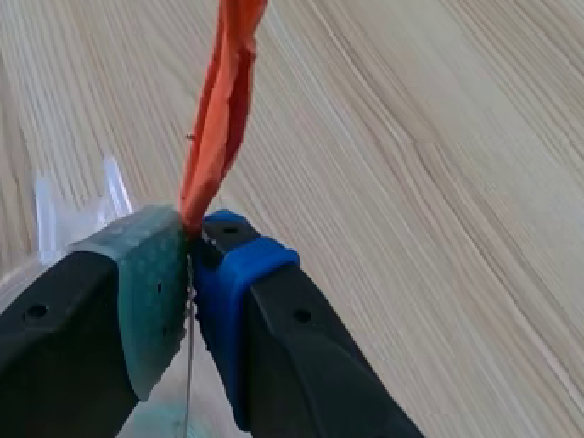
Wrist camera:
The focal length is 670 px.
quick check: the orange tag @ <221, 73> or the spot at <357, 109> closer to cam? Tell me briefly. Should be the orange tag @ <221, 73>.
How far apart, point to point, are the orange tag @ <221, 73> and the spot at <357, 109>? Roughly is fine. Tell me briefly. About 25 centimeters, straight-line.
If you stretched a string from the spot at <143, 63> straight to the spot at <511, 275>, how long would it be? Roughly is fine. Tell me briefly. Approximately 22 centimeters.
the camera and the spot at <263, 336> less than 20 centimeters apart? yes
